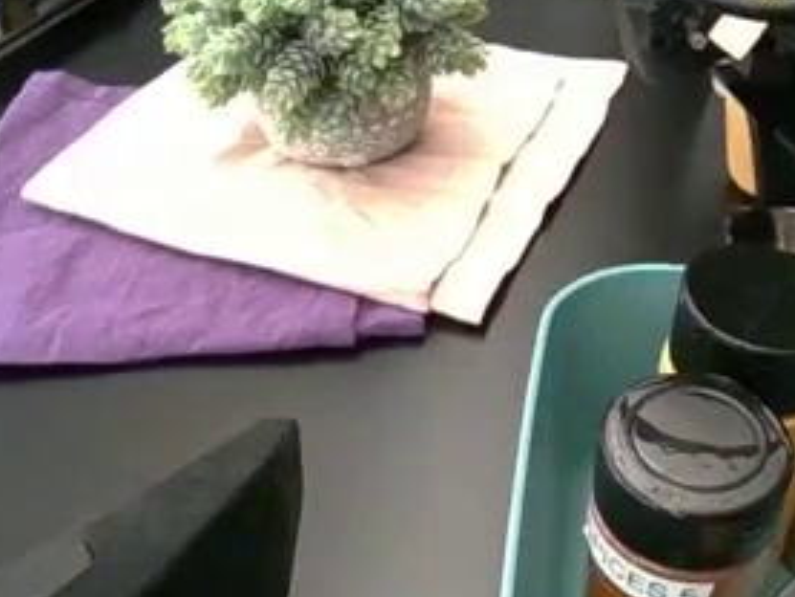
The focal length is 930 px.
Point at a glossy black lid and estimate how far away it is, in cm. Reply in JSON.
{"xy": [690, 477], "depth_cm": 20.7}
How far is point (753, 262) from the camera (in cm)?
25.3
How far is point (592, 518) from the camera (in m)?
0.227
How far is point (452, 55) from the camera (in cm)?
43.4
